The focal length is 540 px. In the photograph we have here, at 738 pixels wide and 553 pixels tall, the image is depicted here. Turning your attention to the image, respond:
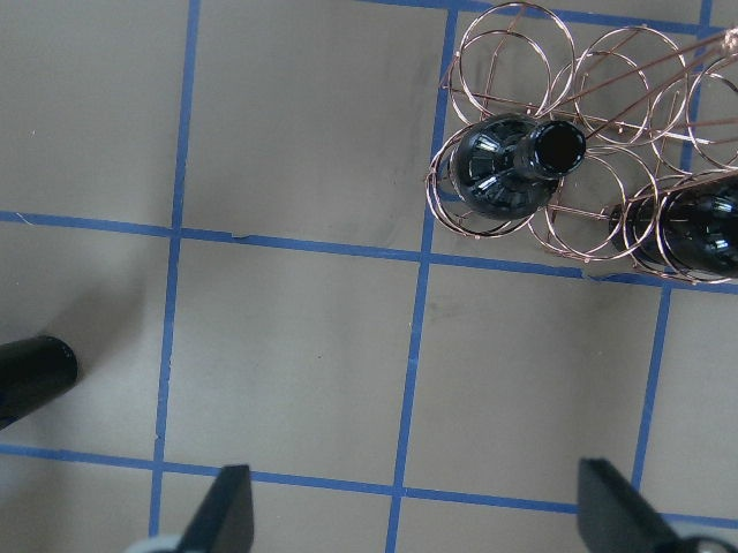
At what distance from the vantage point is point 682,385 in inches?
20.75

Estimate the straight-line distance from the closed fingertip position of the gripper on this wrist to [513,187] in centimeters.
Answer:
22.1

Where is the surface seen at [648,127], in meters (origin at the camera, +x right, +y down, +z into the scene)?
(0.238, -0.128, 0.460)

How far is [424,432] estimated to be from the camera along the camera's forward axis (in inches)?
21.08

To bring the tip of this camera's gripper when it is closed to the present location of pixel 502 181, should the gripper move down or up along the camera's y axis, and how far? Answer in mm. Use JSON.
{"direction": "up", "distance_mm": 117}

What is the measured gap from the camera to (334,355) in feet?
1.739

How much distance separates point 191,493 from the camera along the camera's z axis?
1.793ft

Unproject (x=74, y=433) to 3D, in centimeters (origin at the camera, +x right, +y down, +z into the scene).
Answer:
(-30.2, 16.0, 54.4)

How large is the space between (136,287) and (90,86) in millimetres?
196

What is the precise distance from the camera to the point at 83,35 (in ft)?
1.657

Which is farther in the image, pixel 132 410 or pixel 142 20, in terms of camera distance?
pixel 132 410

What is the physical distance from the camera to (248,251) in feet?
1.714

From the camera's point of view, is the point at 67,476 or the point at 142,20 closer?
the point at 142,20

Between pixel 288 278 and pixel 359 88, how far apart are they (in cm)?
19.3

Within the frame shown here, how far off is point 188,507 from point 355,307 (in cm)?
27.0

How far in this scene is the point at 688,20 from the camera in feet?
1.625

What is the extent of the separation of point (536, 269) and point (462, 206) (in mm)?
94

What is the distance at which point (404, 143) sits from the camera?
51.0 centimetres

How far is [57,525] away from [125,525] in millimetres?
72

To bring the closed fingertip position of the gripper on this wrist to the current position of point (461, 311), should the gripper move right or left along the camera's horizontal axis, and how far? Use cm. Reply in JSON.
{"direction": "right", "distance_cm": 7.7}

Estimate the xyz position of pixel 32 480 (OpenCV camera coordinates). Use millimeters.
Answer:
(-349, 211, 549)

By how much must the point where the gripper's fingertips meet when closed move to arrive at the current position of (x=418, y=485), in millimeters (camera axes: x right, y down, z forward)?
(35, 153, 381)

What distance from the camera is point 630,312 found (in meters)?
0.521

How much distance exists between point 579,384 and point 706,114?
0.928 feet
